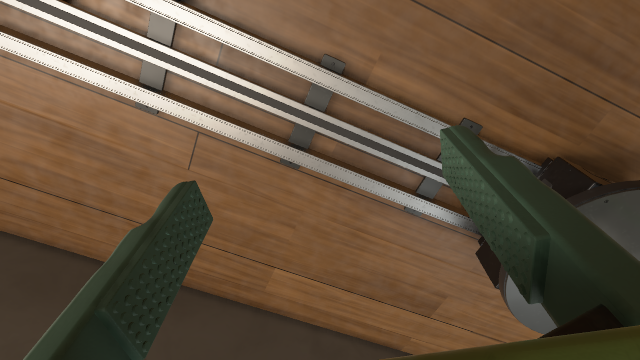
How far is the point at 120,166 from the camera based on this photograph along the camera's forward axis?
3.286ft

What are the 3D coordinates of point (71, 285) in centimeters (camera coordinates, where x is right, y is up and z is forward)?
(-78.9, -33.5, 106.8)

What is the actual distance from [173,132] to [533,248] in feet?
3.272

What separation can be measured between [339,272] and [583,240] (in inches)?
45.90

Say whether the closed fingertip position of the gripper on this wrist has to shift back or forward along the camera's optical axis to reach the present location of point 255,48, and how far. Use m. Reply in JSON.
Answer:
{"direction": "forward", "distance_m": 0.654}

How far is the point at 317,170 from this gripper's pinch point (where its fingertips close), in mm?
809

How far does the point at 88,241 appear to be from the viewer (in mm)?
1140

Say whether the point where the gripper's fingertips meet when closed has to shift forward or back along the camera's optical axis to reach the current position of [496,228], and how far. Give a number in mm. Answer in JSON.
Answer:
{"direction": "back", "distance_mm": 51}

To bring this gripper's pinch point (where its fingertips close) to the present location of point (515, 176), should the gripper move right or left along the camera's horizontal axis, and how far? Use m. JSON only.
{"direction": "right", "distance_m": 0.056}

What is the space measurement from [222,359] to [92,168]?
2.336ft

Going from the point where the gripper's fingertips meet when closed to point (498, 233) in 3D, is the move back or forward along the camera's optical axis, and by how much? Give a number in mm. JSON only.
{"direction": "back", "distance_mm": 51}

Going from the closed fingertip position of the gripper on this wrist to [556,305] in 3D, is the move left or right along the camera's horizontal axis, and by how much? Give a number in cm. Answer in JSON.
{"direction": "right", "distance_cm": 5.5}

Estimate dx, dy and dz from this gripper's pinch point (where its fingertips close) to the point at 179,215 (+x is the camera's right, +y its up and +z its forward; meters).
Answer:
(-0.053, -0.014, -0.018)

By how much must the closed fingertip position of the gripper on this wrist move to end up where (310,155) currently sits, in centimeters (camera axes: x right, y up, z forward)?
(-2.5, 6.7, 78.6)

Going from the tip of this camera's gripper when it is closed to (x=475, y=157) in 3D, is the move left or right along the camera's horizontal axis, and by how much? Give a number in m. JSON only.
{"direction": "right", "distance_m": 0.051}

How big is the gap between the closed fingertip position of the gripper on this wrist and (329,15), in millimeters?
762

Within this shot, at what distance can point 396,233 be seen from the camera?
1.106 metres

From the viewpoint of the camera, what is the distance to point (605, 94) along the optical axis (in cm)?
88.1

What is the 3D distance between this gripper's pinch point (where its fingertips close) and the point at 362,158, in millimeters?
843

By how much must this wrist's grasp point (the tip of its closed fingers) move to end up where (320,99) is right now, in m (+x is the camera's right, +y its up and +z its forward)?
(0.002, 0.211, 0.739)
